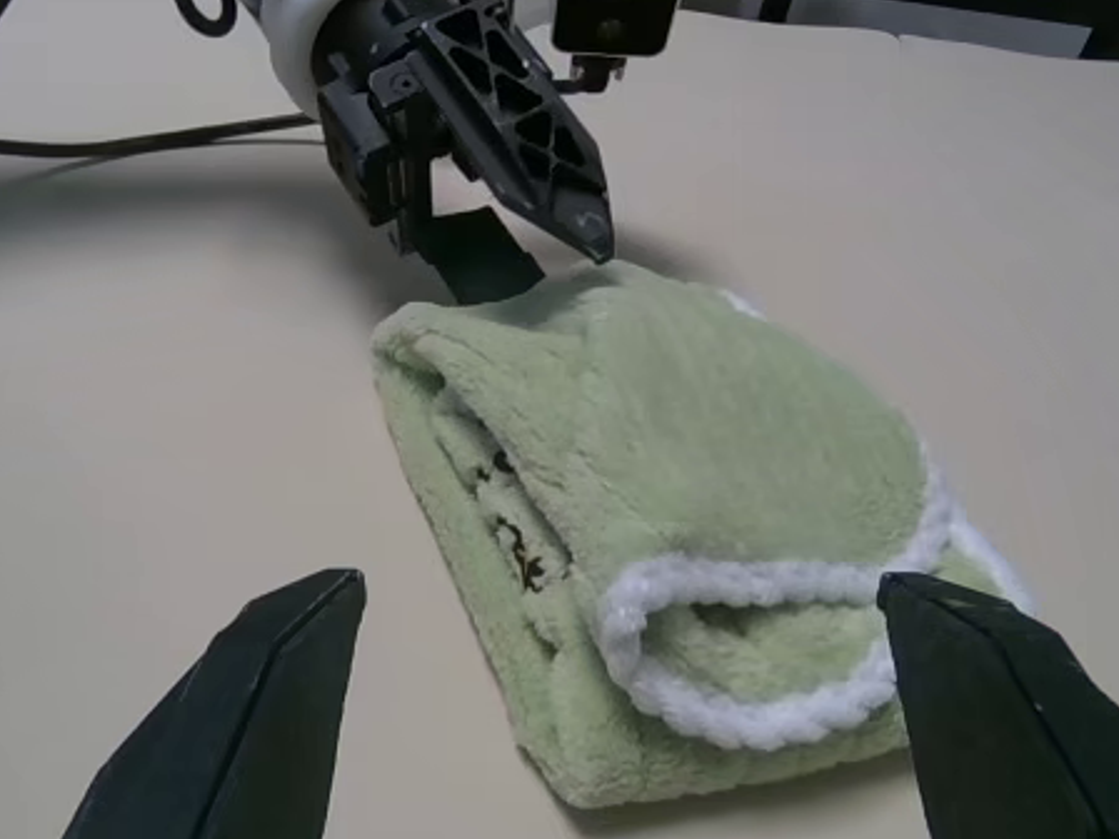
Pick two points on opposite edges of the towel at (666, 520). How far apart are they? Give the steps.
Actual size ≈ 12.1 cm
Endpoints: (466, 605), (906, 420)
Apparent size = √((906 - 466)² + (605 - 420)²) = 477 px
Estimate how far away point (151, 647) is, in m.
0.217
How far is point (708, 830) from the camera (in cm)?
20.6
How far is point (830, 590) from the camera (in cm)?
21.8
